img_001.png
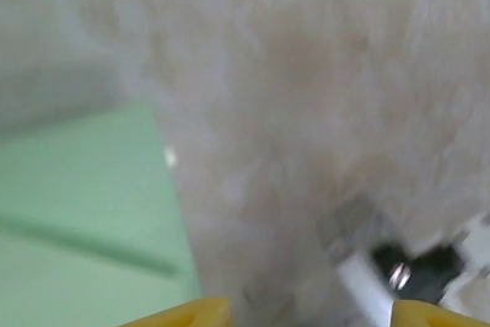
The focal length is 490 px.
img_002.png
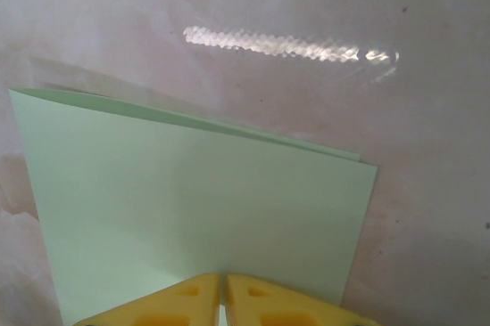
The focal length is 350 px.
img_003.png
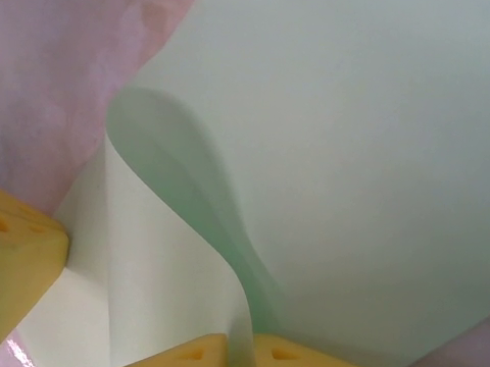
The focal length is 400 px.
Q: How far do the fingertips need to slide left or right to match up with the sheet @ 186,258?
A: Probably 1.3 cm to the left.
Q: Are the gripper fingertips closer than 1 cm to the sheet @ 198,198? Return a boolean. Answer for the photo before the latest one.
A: false
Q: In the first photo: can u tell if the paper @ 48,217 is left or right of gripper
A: Hmm, left.
